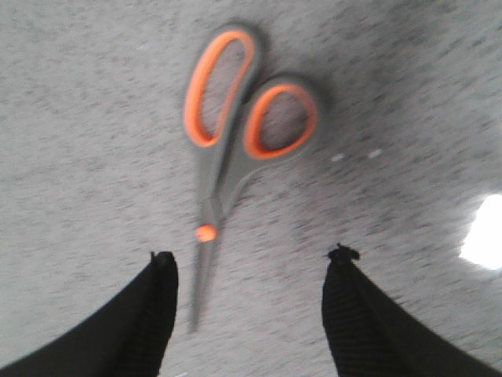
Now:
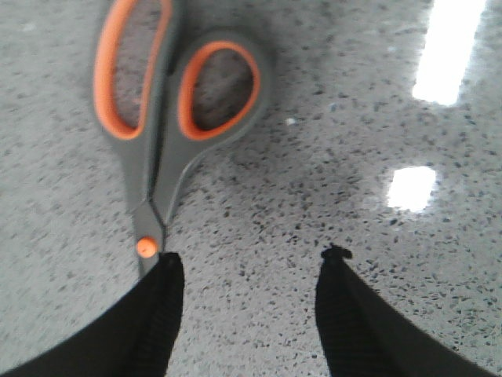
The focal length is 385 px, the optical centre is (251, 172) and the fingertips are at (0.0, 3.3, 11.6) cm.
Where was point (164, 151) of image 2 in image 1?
[229, 161]
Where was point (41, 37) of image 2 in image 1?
[153, 56]
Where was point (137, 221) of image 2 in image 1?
[203, 210]
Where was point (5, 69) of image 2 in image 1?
[122, 75]
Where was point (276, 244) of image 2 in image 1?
[312, 257]
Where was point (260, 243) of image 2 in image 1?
[299, 253]
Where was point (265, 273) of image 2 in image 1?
[300, 278]
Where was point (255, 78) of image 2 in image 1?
[310, 119]
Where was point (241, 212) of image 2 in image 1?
[287, 223]
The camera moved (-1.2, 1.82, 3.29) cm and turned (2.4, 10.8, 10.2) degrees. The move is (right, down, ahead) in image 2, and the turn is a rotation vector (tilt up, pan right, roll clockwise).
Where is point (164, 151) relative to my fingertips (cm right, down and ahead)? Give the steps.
In image 1: (229, 161)
Lens distortion: small
With the camera's turn undone = (229, 161) rotated by (-2.4, -10.8, -10.2) degrees = (155, 188)
Parallax in y = 188 - 151 = 37 px
Pixels from centre = 188 - 172 = 16 px
Depth = (focal length × move down - pixels from centre × move ahead) / parallax = (385 × 1.82 - 16 × 3.29) / 37 = (700.7 - 52.64) / 37 = 648.06 / 37 = 17.5 cm
Right of the camera = (x - centre x) × depth / focal length = (164 - 251) × 17.5 / 385 = -4.0 cm
Down from the camera = (y - centre y) × depth / focal length = (151 - 172) × 17.5 / 385 = -1.0 cm
Offset = (right, down, depth) - fingertips = (-4.0, -1.0, 17.5) - (0.0, 3.3, 11.6) = (-4.0, -4.3, 5.9) cm
Between the fingers? no
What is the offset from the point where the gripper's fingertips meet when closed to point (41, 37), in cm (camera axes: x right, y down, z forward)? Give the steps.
In image 1: (153, 56)
Lens distortion: small
With the camera's turn undone = (153, 56) rotated by (-2.4, -10.8, -10.2) degrees = (53, 92)
Parallax in y = 92 - 37 = 55 px
Pixels from centre = 92 - 172 = -80 px
Depth = (focal length × move down - pixels from centre × move ahead) / parallax = (385 × 1.82 - (-80) × 3.29) / 55 = (700.7 - (-263.2)) / 55 = 963.9 / 55 = 17.5 cm
Right of the camera = (x - centre x) × depth / focal length = (41 - 251) × 17.5 / 385 = -9.5 cm
Down from the camera = (y - centre y) × depth / focal length = (37 - 172) × 17.5 / 385 = -6.1 cm
Offset = (right, down, depth) - fingertips = (-9.5, -6.1, 17.5) - (0.0, 3.3, 11.6) = (-9.5, -9.4, 5.9) cm
Between the fingers? no
